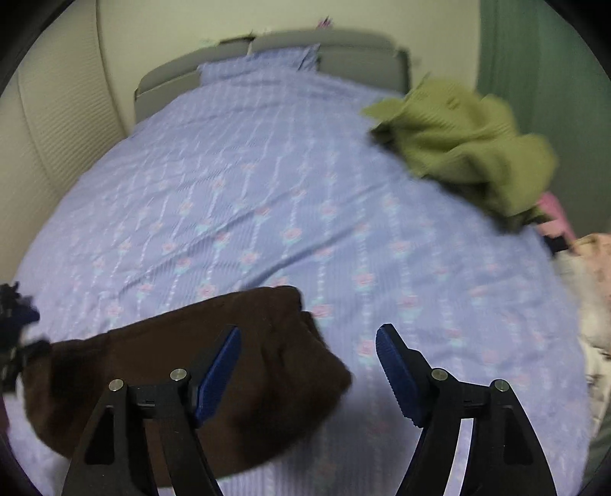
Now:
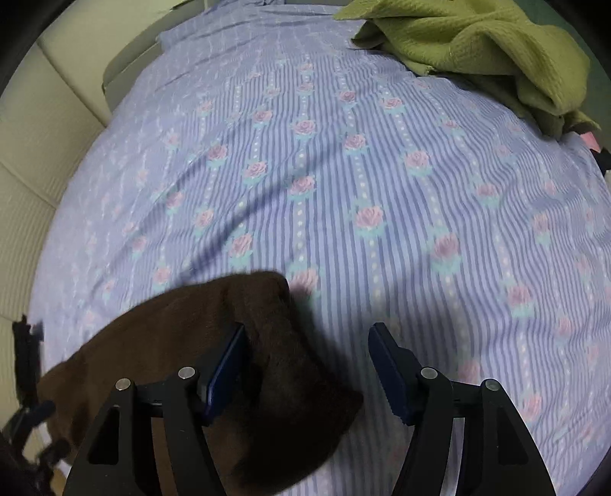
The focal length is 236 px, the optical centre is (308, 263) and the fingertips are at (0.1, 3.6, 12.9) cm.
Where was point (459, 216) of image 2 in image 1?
[421, 285]
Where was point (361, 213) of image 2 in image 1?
[362, 276]
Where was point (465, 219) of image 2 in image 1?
[424, 287]
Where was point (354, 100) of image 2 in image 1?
[365, 195]
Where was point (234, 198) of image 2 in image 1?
[276, 251]
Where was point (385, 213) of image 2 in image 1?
[377, 278]
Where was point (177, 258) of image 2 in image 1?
[223, 281]
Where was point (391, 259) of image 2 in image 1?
[377, 304]
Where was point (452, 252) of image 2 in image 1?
[414, 305]
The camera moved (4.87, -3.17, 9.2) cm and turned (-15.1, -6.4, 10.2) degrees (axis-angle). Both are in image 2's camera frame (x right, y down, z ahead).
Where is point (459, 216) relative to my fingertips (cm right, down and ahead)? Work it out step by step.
In image 1: (421, 285)
Lens distortion: too large to triangulate
Depth by eye ≈ 14.3 cm
Right of the camera ≈ 10.9 cm
Down from the camera ≈ -3.4 cm
Offset = (right, down, depth) − fingertips = (10.9, -3.4, 14.3) − (0.1, 3.6, 12.9) = (10.8, -7.0, 1.4) cm
Between the fingers? no
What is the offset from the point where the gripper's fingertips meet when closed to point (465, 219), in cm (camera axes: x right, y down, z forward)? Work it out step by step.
In image 1: (424, 287)
Lens distortion: too large to triangulate
Depth by eye ≈ 14.1 cm
Right of the camera ≈ 11.3 cm
Down from the camera ≈ -3.2 cm
Offset = (right, down, depth) − fingertips = (11.3, -3.2, 14.1) − (0.1, 3.6, 12.9) = (11.2, -6.8, 1.2) cm
Between the fingers? no
